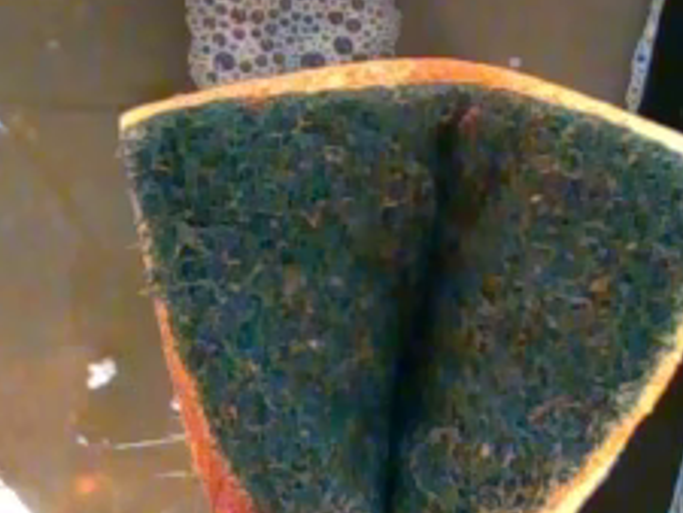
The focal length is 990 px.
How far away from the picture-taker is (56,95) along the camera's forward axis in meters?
0.168

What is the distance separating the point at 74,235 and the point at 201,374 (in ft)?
0.314

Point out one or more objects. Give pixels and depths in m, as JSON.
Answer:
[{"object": "sponge", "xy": [426, 302], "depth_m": 0.086}]

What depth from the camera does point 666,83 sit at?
174 millimetres

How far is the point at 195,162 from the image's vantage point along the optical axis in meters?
0.083

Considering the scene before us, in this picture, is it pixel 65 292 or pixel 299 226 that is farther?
pixel 65 292

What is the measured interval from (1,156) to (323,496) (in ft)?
0.363

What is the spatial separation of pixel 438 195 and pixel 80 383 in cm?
10.9

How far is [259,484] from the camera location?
8.2 centimetres

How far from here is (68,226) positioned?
0.172 metres

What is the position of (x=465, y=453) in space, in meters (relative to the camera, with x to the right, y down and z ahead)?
(0.010, 0.016, 0.081)

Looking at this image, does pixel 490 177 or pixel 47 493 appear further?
pixel 47 493

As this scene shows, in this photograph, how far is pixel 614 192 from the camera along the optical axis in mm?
82

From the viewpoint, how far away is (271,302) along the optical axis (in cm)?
8.3

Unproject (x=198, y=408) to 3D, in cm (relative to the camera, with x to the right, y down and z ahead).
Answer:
(-1.2, 1.3, 8.4)

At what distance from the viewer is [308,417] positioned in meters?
0.082

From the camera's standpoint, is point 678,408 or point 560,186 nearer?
point 560,186
